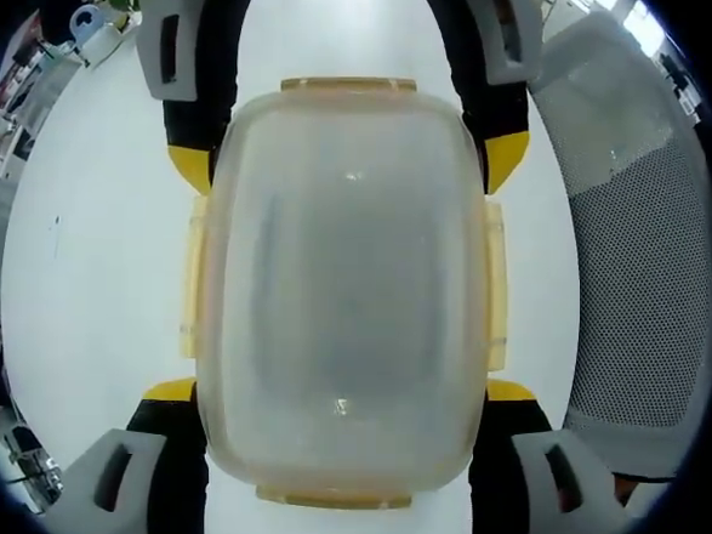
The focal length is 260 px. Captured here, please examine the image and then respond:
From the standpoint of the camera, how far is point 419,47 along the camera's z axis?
0.192 m

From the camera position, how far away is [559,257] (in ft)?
0.525

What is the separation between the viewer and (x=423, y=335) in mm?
101

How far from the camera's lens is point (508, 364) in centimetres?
14.8

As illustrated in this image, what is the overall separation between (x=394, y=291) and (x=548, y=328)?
5.71 inches

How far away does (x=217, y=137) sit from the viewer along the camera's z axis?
82 mm

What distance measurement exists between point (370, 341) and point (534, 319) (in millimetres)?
135

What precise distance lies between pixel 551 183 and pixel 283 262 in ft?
0.740

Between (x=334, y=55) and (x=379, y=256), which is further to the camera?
(x=334, y=55)

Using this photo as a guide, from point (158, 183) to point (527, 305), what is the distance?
1.026 feet

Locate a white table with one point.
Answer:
[90, 272]

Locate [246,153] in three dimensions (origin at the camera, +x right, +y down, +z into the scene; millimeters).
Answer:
(-48, -50, 99)

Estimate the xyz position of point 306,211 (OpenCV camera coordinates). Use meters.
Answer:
(-0.021, -0.023, 0.106)

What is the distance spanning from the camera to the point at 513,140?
0.077 meters

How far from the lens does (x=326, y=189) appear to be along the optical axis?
0.348 feet

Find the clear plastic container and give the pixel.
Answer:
[342,290]

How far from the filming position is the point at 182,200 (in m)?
0.164

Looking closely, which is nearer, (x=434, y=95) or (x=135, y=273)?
(x=135, y=273)
